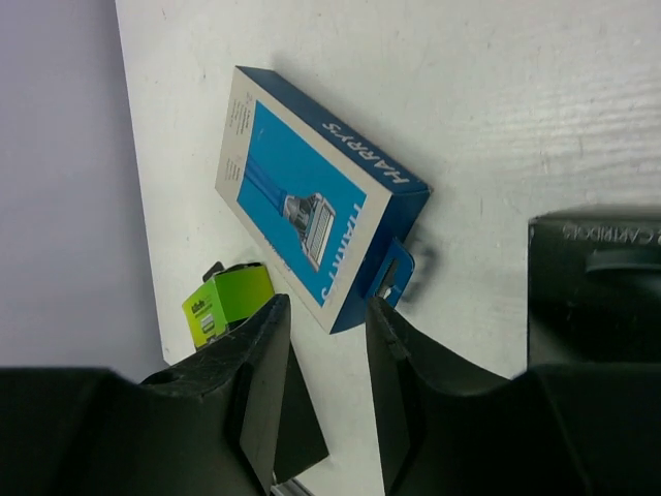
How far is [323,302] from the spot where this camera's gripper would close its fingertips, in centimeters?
12.3

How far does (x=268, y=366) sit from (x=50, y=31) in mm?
740

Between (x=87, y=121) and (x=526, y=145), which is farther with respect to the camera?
(x=87, y=121)

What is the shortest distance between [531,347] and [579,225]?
47mm

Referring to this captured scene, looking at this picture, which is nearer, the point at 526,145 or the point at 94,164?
the point at 526,145

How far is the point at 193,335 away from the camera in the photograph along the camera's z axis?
42.0cm

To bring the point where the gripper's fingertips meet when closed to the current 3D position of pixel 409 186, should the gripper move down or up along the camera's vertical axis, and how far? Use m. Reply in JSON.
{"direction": "up", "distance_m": 0.052}

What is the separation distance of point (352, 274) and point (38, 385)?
0.215 meters

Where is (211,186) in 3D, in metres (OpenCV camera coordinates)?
(-0.132, -0.068, 0.459)

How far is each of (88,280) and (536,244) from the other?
2.337 ft

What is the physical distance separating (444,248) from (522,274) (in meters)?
0.046

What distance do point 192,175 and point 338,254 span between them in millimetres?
312

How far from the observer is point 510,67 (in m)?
0.189

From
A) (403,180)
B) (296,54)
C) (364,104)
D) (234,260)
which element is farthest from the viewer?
(234,260)

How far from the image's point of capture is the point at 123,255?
70.3cm

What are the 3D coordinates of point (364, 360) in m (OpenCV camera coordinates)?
(0.026, 0.084, 0.302)

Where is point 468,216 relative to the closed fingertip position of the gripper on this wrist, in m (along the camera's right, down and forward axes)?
(0.078, -0.035, 0.069)

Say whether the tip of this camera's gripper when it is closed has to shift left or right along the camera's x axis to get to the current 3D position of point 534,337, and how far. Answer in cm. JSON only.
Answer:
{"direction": "right", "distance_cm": 7.6}

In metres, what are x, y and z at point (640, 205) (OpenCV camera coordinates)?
(0.123, -0.016, 0.159)

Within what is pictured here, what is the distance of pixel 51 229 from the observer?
0.630 m

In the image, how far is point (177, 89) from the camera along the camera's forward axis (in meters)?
0.492

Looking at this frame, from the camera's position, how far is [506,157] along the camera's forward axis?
7.76 inches

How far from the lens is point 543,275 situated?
138 mm

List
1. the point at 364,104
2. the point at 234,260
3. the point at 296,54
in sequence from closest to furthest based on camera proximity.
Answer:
the point at 364,104 < the point at 296,54 < the point at 234,260

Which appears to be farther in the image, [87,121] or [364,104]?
[87,121]

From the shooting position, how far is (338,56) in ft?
0.900

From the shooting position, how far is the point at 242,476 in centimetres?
7.6
